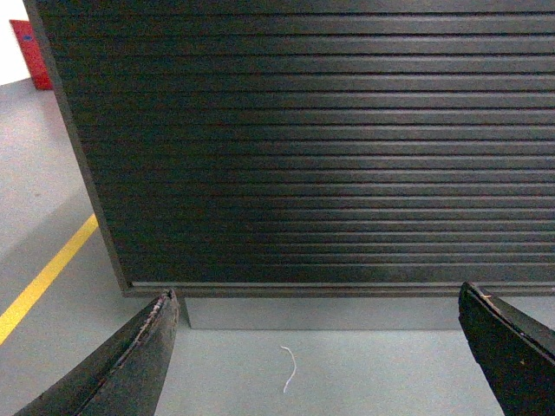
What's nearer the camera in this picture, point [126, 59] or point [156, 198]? Point [126, 59].
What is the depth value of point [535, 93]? Approx. 464 millimetres.
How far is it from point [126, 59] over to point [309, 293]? Approx. 476 millimetres.
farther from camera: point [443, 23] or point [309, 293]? Point [309, 293].
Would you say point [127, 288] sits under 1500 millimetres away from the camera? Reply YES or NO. YES.
